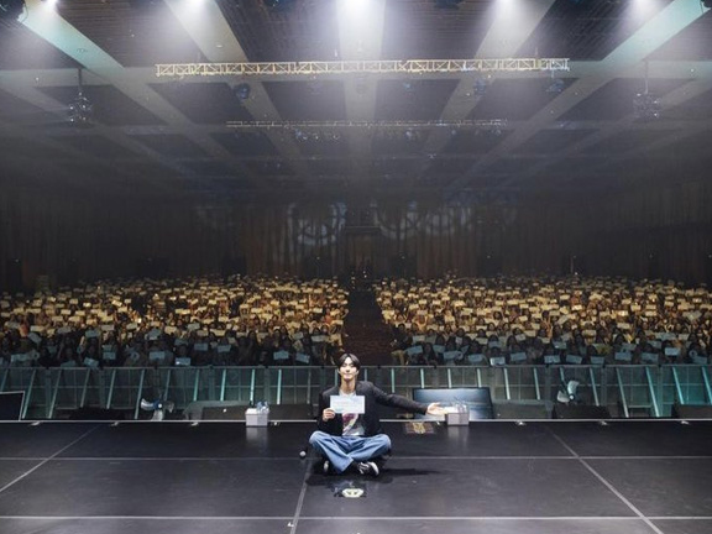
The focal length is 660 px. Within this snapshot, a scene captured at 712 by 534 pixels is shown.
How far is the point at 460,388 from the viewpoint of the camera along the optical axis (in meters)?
10.3

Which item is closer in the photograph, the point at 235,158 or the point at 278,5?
the point at 278,5

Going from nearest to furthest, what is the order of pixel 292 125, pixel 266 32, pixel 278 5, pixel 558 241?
pixel 278 5 < pixel 266 32 < pixel 292 125 < pixel 558 241

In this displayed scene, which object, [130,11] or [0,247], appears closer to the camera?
[130,11]

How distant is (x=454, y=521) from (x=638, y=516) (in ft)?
4.99

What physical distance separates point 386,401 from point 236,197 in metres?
33.1

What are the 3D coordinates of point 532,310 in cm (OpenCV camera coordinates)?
(506, 126, 1892)

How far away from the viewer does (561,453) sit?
7.32m

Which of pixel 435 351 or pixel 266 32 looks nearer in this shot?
pixel 266 32

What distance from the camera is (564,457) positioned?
712 cm

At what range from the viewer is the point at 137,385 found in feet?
37.7

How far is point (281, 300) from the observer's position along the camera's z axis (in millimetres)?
23282

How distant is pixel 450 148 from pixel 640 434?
17120 millimetres

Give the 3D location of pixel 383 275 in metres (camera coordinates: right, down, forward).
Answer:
(1.66, 0.48, 39.20)

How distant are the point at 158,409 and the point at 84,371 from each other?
2.01m

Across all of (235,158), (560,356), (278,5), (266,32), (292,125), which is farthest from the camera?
(235,158)

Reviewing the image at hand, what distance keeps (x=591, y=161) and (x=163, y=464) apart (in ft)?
77.7

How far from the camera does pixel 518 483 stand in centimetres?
625

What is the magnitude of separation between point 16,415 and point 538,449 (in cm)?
752

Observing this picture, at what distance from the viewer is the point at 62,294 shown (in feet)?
76.7

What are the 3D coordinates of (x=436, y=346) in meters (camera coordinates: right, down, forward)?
(1.70, 1.68, 13.84)

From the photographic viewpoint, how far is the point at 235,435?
8179 mm

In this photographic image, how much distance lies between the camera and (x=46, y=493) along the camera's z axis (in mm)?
6035
